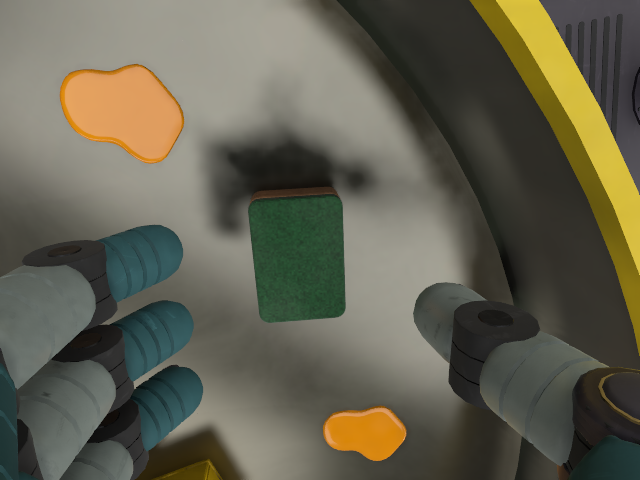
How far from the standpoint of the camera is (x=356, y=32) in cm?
28.1

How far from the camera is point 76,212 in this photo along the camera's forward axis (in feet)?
1.01

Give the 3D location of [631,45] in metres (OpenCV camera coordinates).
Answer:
(0.537, -0.335, 0.724)

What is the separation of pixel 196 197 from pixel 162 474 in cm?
27.2

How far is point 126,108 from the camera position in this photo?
284mm

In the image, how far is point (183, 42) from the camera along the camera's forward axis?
0.904 feet

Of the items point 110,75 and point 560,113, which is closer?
point 560,113

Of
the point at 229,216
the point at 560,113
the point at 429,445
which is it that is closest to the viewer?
the point at 560,113

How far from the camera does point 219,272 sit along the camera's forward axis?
0.33 m

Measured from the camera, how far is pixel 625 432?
10.6 centimetres

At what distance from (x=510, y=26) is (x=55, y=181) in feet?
0.98

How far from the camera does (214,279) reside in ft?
1.09

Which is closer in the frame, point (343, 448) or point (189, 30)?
point (189, 30)

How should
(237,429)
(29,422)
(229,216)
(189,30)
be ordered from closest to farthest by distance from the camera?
(29,422)
(189,30)
(229,216)
(237,429)

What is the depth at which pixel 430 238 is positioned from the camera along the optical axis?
336 mm

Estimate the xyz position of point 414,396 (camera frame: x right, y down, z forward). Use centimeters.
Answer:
(8.7, 14.4, 38.7)

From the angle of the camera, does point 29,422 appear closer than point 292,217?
Yes

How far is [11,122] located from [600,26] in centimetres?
85.2

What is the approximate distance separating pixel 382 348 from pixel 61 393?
0.27 metres

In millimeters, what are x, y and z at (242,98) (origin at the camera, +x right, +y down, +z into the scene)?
(-53, -98, 290)

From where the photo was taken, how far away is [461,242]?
0.34 metres

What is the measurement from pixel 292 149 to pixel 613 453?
251mm

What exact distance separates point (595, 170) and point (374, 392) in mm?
279
